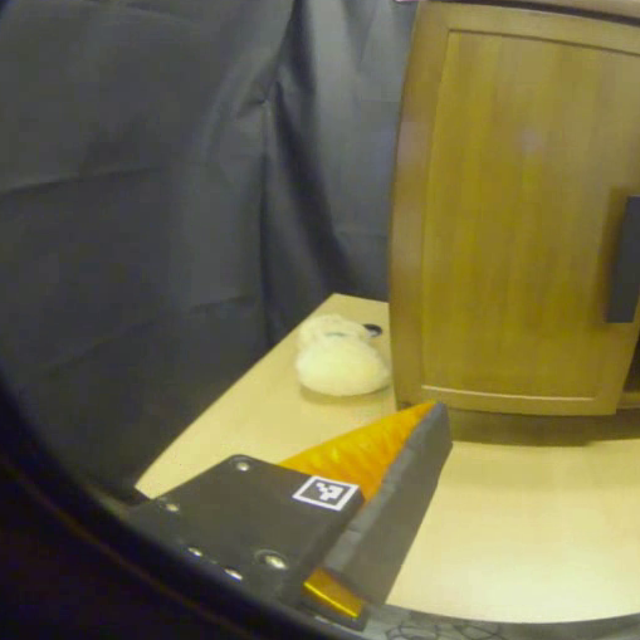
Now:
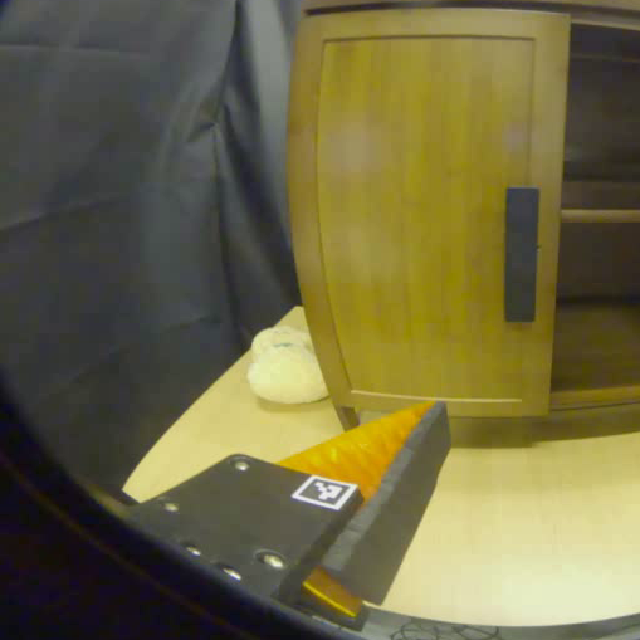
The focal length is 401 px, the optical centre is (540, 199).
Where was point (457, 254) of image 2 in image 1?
[562, 254]
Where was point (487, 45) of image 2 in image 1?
[613, 59]
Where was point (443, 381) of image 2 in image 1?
[523, 379]
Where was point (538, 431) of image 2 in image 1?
[602, 431]
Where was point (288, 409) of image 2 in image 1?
[335, 401]
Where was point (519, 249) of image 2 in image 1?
[628, 253]
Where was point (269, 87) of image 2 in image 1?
[327, 71]
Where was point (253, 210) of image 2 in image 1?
[298, 194]
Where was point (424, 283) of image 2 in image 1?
[524, 281]
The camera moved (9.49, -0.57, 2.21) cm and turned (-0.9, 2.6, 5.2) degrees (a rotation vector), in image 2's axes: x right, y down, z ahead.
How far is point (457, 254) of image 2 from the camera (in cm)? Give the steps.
In image 1: (562, 254)
Lens distortion: too large to triangulate
Depth: about 39.9 cm
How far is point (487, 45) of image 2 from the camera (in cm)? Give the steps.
In image 1: (613, 59)
Lens distortion: too large to triangulate
Depth: about 36.4 cm
